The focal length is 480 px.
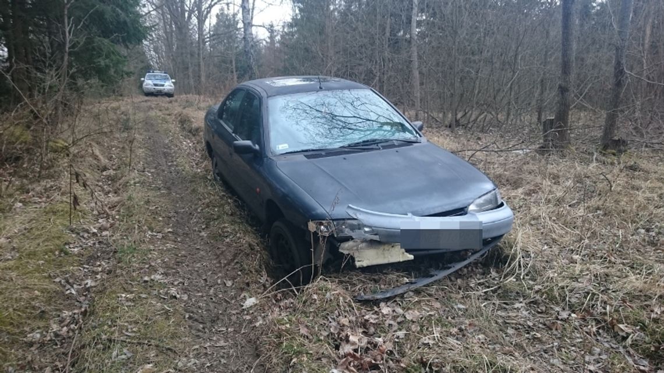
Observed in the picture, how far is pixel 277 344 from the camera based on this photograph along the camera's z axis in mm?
3225

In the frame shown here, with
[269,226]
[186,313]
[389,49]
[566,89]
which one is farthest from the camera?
[389,49]

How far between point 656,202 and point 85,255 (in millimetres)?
6498

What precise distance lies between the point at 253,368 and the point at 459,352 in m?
1.34

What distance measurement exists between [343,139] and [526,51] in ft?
34.1

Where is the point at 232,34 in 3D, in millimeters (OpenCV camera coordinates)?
(-6991, -10701, 33750)

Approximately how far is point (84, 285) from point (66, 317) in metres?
0.52

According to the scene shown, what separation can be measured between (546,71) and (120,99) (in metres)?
12.4

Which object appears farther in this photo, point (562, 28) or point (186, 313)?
point (562, 28)

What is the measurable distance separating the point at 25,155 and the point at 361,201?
213 inches

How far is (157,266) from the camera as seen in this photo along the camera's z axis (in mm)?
4551

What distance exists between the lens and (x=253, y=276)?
4.35m

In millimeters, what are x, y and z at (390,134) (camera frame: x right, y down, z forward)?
(625, -553, 5117)

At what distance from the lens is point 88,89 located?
10711 mm

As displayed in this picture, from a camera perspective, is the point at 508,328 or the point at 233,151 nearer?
the point at 508,328

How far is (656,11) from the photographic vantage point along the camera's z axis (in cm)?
1134

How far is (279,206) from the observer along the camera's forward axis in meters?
4.14

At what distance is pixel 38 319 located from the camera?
12.2ft

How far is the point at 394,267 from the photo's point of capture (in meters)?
3.92

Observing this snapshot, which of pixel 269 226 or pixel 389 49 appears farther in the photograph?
pixel 389 49

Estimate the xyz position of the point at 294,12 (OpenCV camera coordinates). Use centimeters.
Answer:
(-185, -859, 2366)

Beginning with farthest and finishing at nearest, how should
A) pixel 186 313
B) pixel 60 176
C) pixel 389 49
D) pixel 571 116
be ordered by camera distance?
pixel 389 49 > pixel 571 116 > pixel 60 176 > pixel 186 313

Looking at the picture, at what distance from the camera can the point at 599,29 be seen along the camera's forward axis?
576 inches
